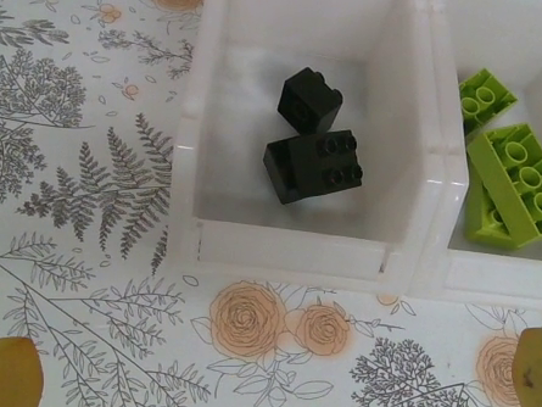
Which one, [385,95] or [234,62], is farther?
[234,62]

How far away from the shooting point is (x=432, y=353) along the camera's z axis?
0.854 ft

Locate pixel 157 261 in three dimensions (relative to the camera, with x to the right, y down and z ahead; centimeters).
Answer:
(-6.2, 3.1, 25.9)

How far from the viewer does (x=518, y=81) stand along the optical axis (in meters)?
0.333

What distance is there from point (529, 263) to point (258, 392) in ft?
0.492

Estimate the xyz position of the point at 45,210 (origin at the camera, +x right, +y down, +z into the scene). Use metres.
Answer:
(-0.125, 0.004, 0.261)

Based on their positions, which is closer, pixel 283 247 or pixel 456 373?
pixel 283 247

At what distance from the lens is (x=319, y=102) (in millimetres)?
275

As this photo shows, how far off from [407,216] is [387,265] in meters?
0.026

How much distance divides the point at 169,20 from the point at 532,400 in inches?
12.35

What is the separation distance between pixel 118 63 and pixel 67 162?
0.255 feet

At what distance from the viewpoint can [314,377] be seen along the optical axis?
9.72 inches

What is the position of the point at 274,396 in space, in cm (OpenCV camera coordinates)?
(0.2, 9.6, 24.0)

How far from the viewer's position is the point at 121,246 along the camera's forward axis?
0.259 meters

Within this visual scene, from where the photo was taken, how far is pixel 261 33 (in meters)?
0.311

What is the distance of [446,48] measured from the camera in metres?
0.245

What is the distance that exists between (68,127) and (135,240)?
85 mm

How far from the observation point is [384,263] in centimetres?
23.3

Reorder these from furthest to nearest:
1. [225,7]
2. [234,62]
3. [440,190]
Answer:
[234,62], [225,7], [440,190]

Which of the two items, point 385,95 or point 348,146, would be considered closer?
point 348,146

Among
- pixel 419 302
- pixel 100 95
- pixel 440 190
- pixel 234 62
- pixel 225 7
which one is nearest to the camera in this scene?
pixel 440 190

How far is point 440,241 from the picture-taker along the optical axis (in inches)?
8.90

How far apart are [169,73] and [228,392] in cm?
19.8
